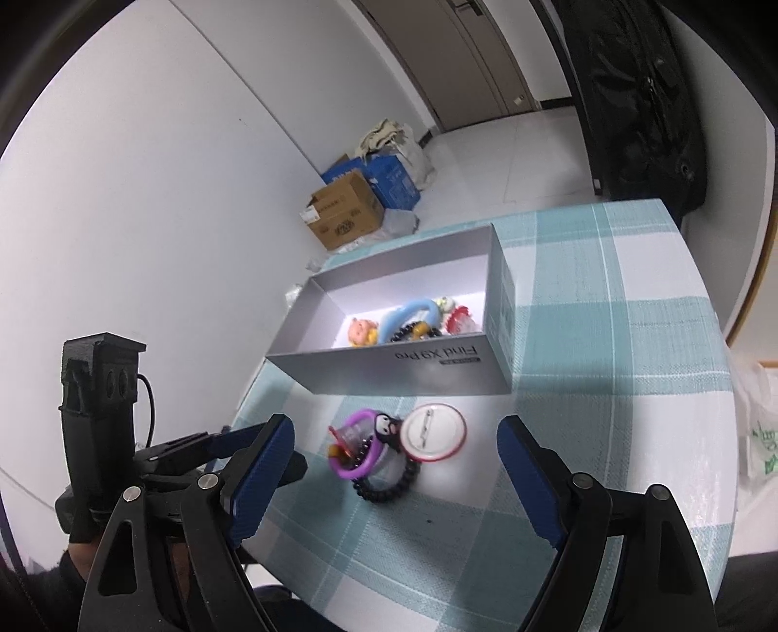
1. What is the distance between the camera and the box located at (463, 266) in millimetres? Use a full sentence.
Seen from the camera, the box located at (463, 266) lies at a depth of 227 millimetres.
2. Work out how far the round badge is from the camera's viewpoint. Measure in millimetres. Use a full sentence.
The camera sees the round badge at a depth of 182 millimetres.
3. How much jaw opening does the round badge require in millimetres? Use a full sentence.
The width across the round badge works out to 42 millimetres.
